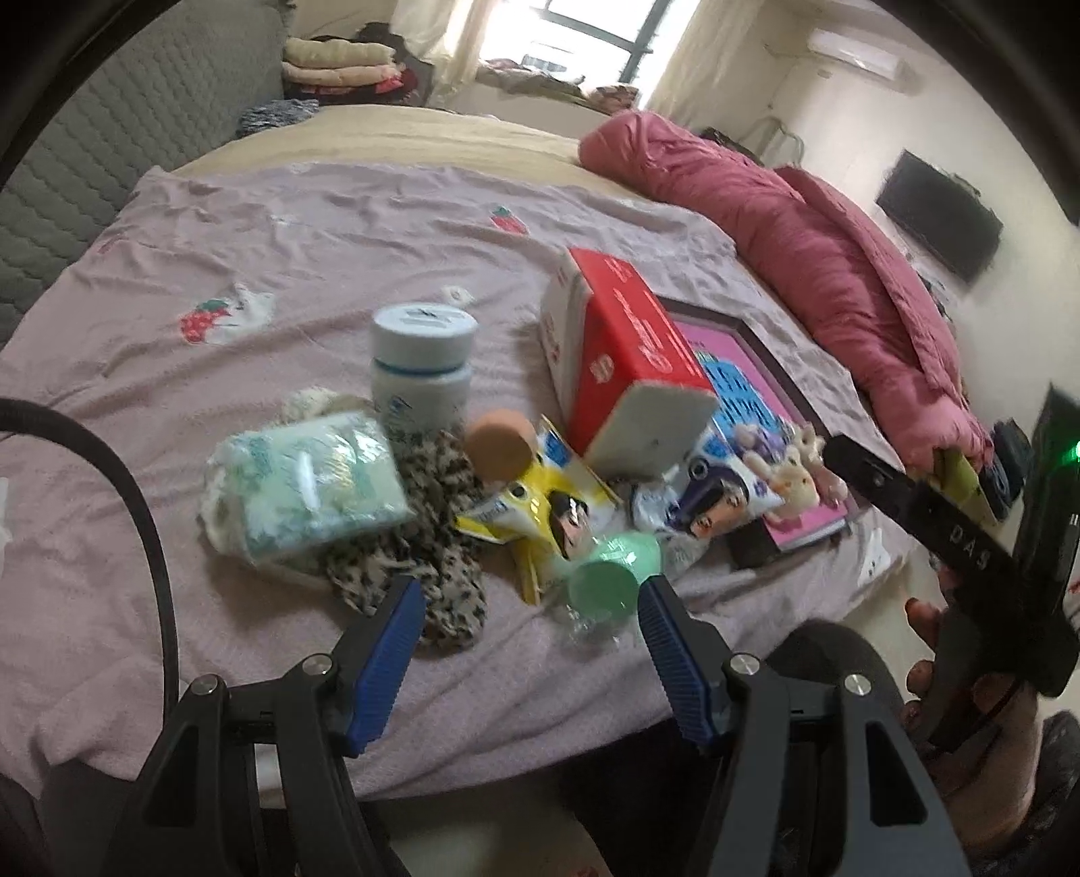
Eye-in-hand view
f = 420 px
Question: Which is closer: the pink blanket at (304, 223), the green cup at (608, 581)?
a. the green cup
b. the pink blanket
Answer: a.

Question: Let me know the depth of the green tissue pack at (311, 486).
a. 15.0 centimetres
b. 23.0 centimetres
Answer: a.

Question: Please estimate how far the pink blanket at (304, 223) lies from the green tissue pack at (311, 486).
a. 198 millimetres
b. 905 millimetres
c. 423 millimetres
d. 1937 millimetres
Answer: c.

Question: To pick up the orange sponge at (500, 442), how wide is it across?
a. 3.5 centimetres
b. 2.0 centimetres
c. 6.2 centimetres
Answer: a.

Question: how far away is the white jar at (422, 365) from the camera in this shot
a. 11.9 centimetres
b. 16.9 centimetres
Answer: b.

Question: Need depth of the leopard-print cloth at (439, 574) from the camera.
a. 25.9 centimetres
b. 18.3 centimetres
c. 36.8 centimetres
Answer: b.

